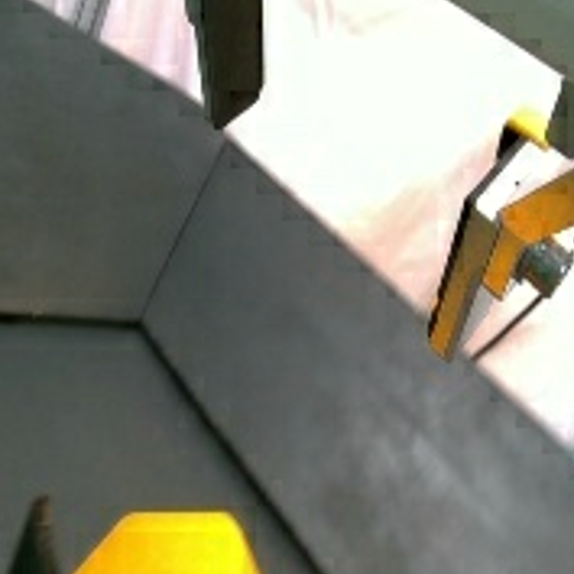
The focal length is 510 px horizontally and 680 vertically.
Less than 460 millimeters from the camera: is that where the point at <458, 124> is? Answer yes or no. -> no
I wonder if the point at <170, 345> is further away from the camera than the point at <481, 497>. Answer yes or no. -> yes
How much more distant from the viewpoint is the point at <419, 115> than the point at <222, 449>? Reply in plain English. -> About 199 millimeters.
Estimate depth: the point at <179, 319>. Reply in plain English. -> Its depth is about 497 millimeters.
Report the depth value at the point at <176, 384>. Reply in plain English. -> I'd estimate 470 millimeters.
